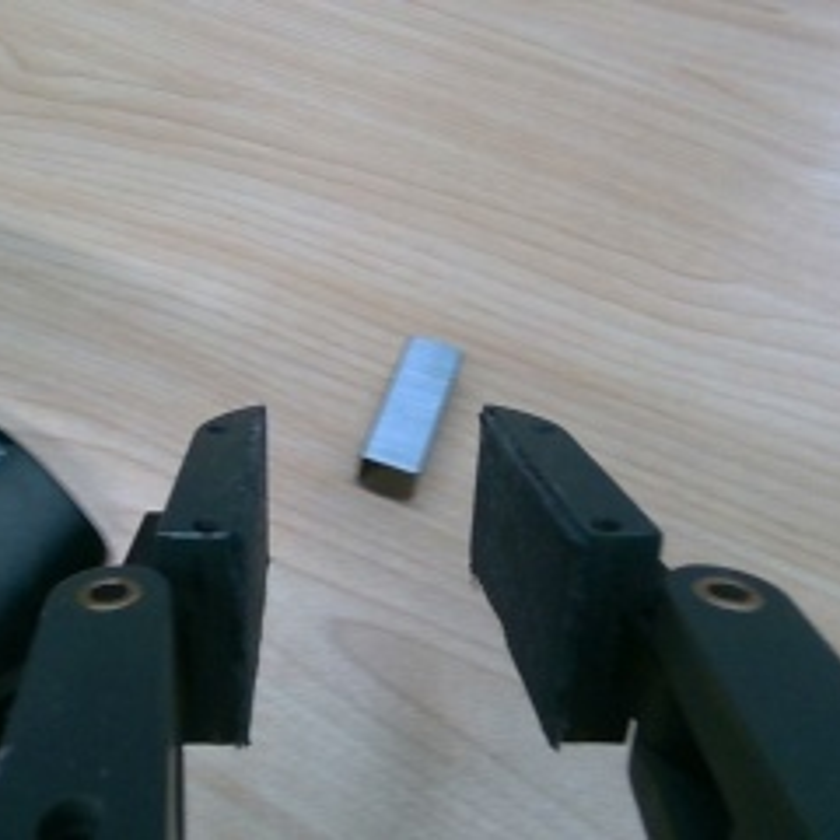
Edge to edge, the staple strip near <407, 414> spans 0.012m.
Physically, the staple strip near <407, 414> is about 0.036m in length.
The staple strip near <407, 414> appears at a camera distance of 0.160m.
